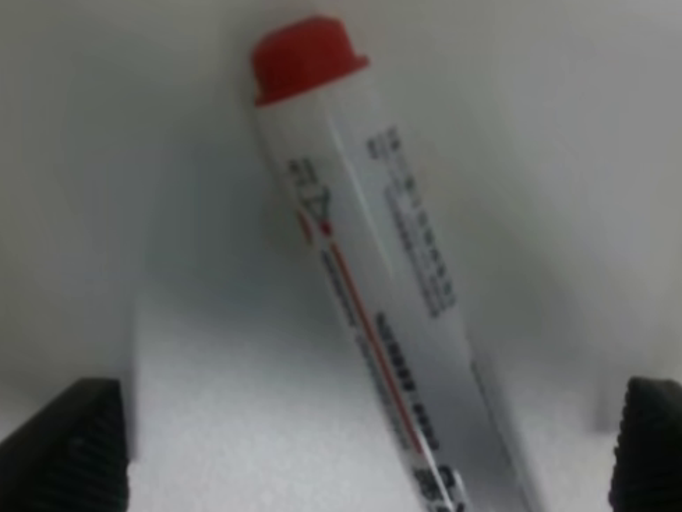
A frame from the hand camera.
> Tell me the distance between the camera and point (375,438). Give it in cm. Return JSON.
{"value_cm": 12.7}
> Work out how far point (188,122) is from the marker pen at (380,274). Give it in cm. Return JSON.
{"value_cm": 3.3}
> Find the depth of the marker pen at (380,274). Give it in cm. Return JSON.
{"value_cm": 10.6}
> distance from point (375,438) to point (608,89)? Give it in cm. Return JSON.
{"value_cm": 6.1}
> What distance separates point (95,461) from the camera? Give it in cm. Return JSON.
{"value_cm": 10.9}
